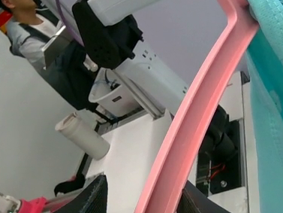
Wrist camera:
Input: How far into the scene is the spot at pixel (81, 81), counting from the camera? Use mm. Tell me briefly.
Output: Roughly 1742 mm from the viewpoint.
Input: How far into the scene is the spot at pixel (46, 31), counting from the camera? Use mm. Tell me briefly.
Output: Roughly 1807 mm from the viewpoint.
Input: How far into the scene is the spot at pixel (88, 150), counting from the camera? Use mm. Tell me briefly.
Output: Roughly 1063 mm from the viewpoint.
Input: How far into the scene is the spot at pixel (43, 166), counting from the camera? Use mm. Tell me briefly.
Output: Roughly 2573 mm from the viewpoint.
